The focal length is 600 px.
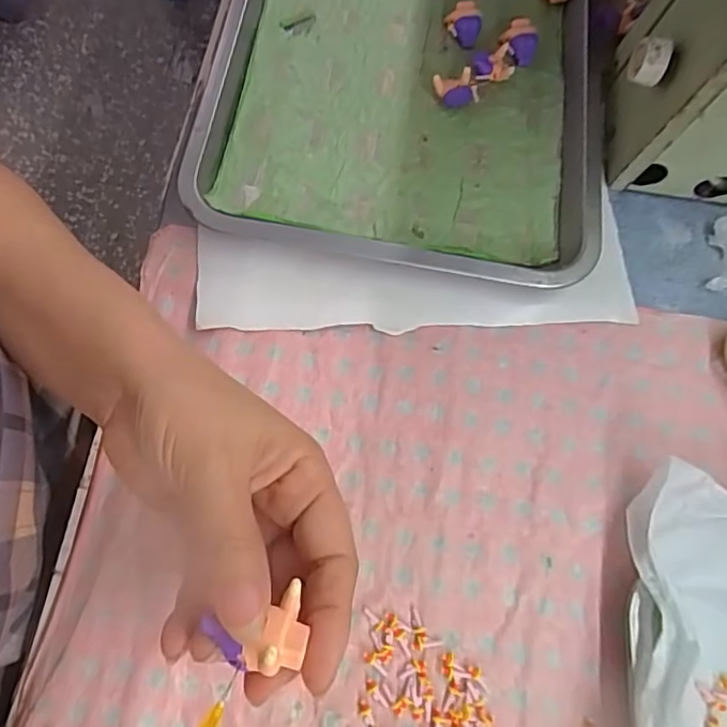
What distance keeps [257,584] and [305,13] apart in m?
0.419

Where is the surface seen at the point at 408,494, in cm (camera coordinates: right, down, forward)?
(2.3, 7.2, 34.6)

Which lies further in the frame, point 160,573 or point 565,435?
point 565,435

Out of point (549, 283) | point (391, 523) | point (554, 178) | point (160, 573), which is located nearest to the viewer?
point (160, 573)

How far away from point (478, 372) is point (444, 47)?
25.6cm

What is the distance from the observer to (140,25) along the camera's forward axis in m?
1.387

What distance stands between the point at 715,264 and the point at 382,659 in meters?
0.328

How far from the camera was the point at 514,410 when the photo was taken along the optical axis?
369 mm

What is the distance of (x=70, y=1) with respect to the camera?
1.381m

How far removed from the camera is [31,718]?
0.286 metres

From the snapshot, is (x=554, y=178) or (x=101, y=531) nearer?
(x=101, y=531)

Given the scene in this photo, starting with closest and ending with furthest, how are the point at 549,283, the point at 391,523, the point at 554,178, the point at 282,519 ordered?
the point at 282,519 → the point at 391,523 → the point at 549,283 → the point at 554,178

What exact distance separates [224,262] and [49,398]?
15.1 centimetres

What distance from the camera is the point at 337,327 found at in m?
0.367

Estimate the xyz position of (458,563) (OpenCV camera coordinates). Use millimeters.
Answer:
(49, 107, 340)

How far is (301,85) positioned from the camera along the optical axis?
417 mm

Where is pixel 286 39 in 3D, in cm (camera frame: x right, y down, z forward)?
(-5.9, -24.3, 42.7)

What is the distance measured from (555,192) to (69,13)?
1.487 meters

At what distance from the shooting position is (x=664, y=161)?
0.397 meters

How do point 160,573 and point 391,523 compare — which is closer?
point 160,573

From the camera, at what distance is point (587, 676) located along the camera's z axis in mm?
334

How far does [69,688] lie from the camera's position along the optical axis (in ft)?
0.959
